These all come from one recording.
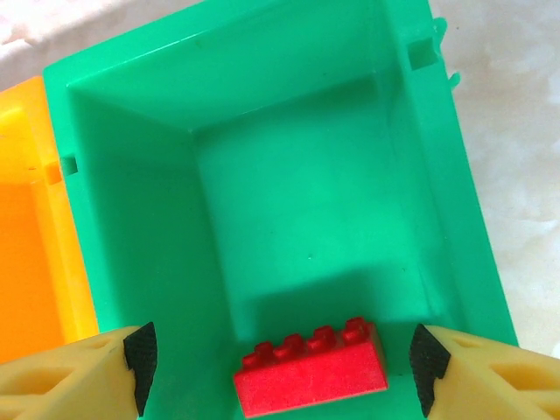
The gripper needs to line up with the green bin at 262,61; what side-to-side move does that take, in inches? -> 0.3 left
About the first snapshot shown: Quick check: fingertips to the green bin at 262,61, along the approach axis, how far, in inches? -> 2.8
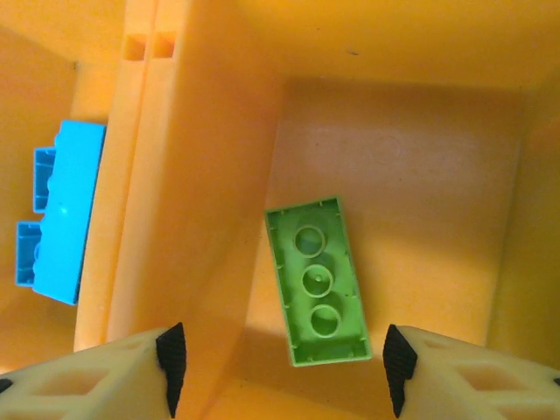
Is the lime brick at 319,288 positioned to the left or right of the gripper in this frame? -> right
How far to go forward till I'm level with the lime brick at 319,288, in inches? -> 1.7
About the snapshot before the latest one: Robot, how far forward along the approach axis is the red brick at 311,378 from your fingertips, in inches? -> 1.2
